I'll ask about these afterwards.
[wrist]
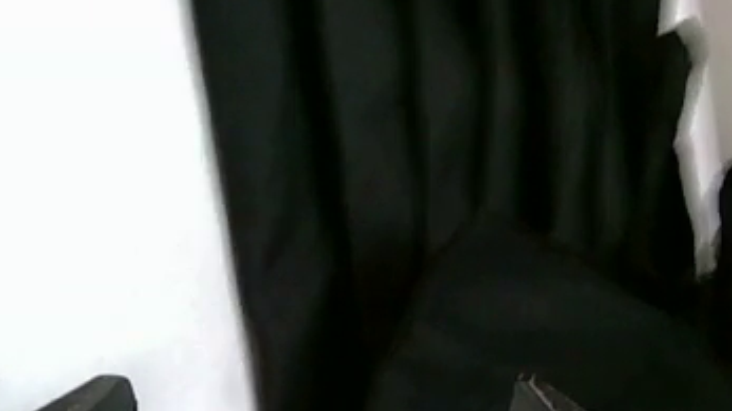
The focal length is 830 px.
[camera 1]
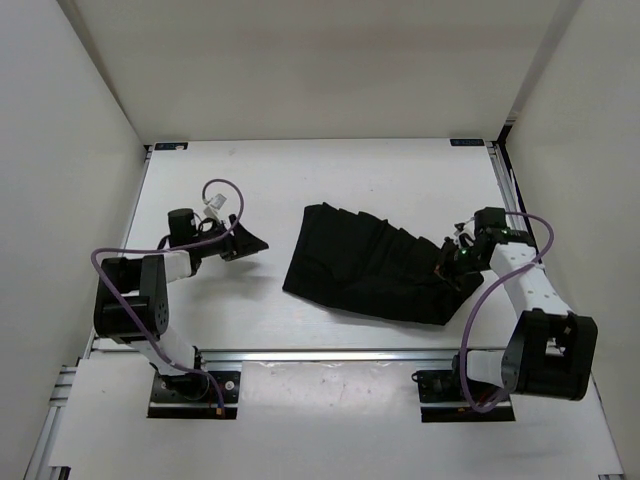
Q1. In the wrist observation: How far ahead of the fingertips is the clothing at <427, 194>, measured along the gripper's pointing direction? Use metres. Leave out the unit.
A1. 0.143

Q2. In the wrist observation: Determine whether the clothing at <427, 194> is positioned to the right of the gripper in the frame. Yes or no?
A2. yes

